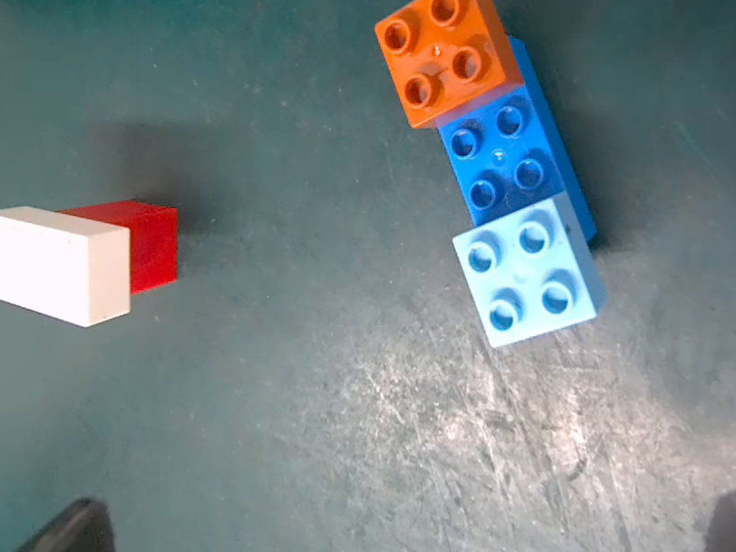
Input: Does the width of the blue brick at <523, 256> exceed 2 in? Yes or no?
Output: No
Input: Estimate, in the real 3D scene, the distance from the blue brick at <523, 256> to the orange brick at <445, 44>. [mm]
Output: 60 mm
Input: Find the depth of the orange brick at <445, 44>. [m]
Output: 0.176 m
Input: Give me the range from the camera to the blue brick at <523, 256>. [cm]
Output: 17.0 cm
